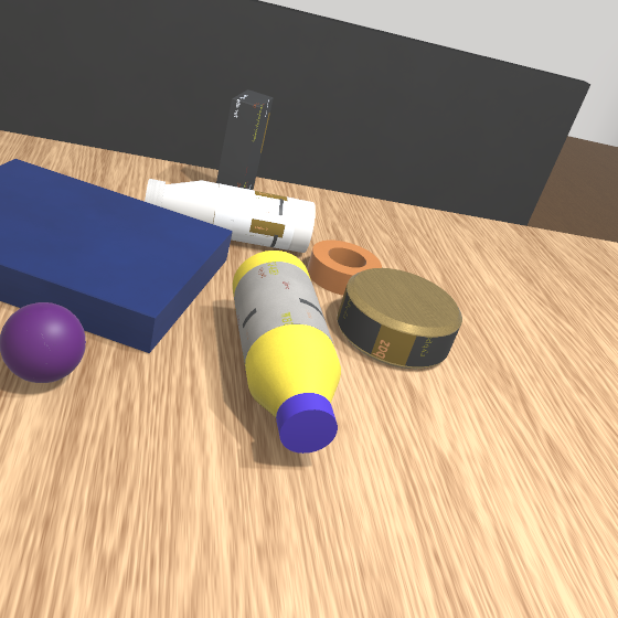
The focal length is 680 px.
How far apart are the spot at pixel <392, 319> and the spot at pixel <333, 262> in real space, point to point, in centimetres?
About 10 cm
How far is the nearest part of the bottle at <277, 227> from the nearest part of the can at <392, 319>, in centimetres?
About 7 cm
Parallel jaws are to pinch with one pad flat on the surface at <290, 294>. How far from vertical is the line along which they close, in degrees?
About 2°
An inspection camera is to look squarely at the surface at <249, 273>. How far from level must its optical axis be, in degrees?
About 40°
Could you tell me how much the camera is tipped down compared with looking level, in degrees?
About 30°
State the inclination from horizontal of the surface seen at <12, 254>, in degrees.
About 0°
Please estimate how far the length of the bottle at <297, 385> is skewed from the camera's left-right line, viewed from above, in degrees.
About 79°
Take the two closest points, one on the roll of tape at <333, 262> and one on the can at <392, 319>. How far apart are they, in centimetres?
About 1 cm
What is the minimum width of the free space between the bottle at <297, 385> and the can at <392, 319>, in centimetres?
About 3 cm
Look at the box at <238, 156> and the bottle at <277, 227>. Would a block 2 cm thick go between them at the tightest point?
Yes
